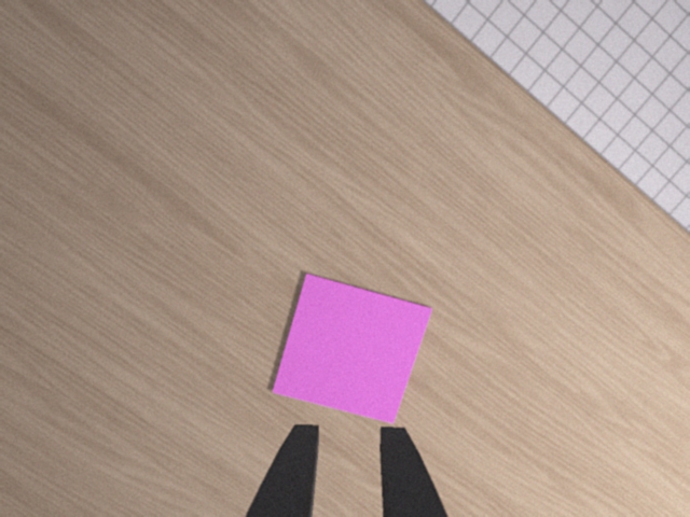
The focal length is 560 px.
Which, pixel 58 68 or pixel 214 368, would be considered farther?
pixel 214 368

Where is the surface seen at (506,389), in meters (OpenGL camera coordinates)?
(0.092, -0.075, -0.321)

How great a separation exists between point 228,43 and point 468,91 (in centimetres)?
12.3

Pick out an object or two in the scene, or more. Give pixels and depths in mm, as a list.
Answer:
- tile (350,348): 311 mm

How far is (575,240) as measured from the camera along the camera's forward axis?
11.96 inches

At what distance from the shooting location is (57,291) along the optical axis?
0.990 feet

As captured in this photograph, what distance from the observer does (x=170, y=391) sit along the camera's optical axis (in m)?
0.316

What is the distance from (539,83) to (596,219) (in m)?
0.672

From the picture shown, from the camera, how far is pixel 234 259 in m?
0.301

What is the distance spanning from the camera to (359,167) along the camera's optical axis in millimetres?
292

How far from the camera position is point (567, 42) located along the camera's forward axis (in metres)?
0.885

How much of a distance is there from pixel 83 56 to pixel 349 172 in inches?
5.65

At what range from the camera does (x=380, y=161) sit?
11.49 inches

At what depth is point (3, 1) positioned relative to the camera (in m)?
0.271

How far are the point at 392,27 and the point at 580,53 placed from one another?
735mm

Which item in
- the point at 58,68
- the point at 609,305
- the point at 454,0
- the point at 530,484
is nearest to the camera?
the point at 58,68

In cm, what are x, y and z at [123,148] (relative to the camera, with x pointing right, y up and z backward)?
(-11.3, 5.7, -28.7)

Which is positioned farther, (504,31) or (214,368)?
(504,31)
